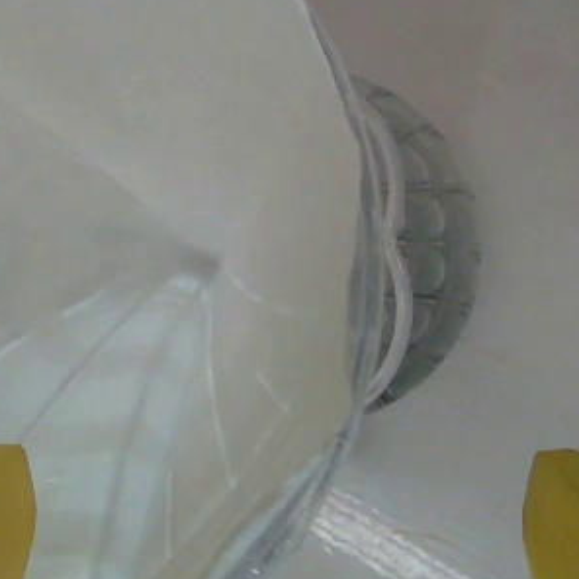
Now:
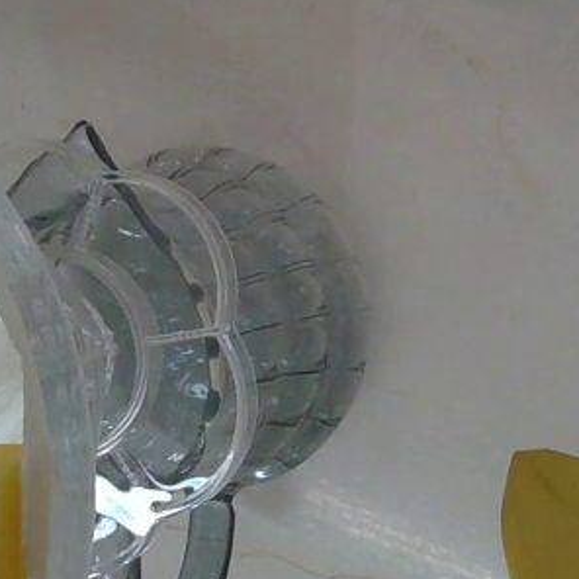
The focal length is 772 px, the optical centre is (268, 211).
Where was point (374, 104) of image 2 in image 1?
[506, 54]
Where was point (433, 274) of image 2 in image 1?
[543, 235]
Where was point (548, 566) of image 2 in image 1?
on the gripper
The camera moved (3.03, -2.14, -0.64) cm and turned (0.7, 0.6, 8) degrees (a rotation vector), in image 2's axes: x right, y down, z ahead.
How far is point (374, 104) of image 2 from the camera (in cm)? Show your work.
Match in image 1: (506, 54)
Lens distortion: small
Without the rotation = (506, 54) rotated by (-0.7, -0.6, -8) degrees = (473, 33)
Parallax in x = 473 - 374 = 99 px
Pixels from centre = 473 - 268 = 205 px
Depth = (focal length * move right - pixels from centre * move ahead) / parallax = (772 * 3.03 - 205 * (-0.64)) / 99 = (2339.16 - (-131.2)) / 99 = 2470.36 / 99 = 25.0 cm
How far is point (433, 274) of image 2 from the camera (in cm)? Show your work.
Match in image 1: (543, 235)
Lens distortion: small
Without the rotation = (543, 235) rotated by (-0.7, -0.6, -8) degrees = (535, 206)
Parallax in x = 535 - 433 = 102 px
Pixels from centre = 535 - 268 = 267 px
Depth = (focal length * move right - pixels from centre * move ahead) / parallax = (772 * 3.03 - 267 * (-0.64)) / 102 = (2339.16 - (-170.88)) / 102 = 2510.04 / 102 = 24.6 cm
